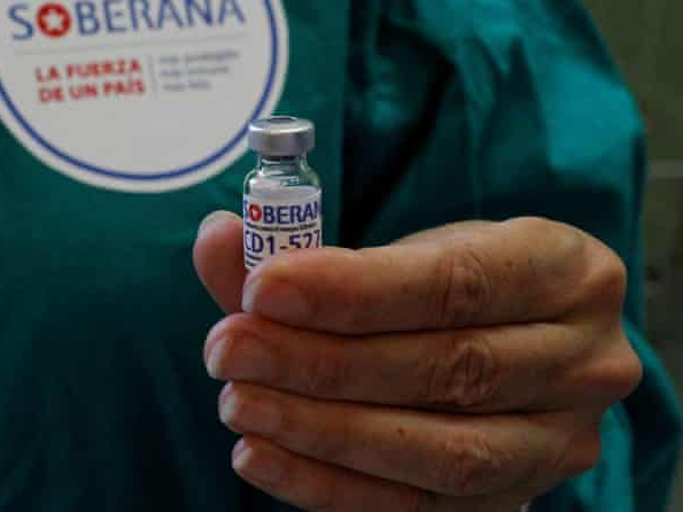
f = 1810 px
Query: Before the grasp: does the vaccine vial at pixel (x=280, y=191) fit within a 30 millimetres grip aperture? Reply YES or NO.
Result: YES.
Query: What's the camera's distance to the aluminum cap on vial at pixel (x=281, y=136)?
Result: 365 millimetres.
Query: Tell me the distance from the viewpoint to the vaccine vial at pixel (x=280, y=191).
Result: 370 millimetres.
